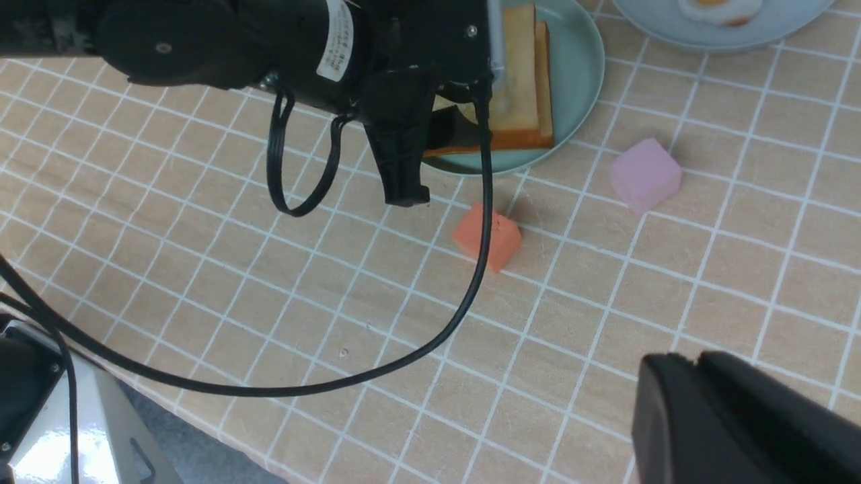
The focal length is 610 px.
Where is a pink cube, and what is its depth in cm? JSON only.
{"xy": [644, 170], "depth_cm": 42.5}
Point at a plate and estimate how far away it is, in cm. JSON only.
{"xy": [575, 37], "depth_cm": 50.7}
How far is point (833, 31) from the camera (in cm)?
45.9
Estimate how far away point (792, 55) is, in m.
0.462
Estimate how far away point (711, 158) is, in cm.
45.1
